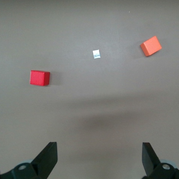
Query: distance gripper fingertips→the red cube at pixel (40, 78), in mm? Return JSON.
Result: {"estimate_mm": 437}
